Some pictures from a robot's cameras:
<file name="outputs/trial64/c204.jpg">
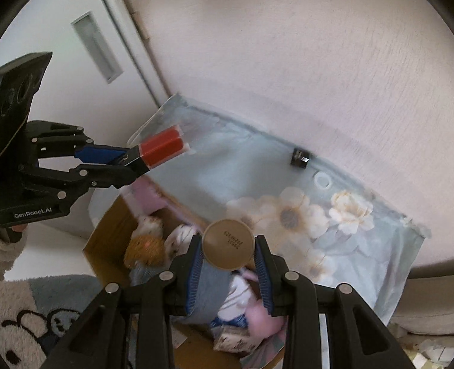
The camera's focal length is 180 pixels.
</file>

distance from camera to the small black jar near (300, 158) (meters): 0.325
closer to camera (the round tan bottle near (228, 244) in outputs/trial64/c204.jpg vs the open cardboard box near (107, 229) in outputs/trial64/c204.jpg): round tan bottle
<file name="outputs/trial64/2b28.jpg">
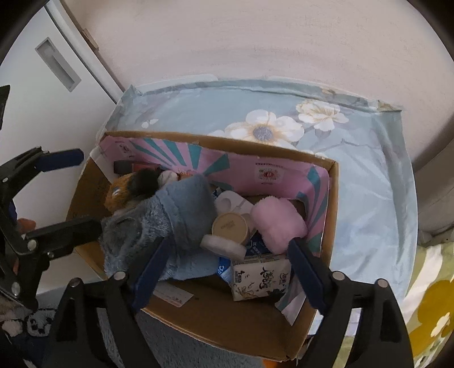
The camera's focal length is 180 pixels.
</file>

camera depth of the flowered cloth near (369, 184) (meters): 0.202
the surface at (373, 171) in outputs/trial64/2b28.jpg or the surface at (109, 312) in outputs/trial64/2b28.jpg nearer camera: surface at (109, 312) in outputs/trial64/2b28.jpg
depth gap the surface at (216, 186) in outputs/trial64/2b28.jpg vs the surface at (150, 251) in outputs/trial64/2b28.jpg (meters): 0.137
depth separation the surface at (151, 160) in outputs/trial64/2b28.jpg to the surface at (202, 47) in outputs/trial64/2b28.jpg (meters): 0.040
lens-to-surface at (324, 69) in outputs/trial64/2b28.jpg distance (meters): 0.227
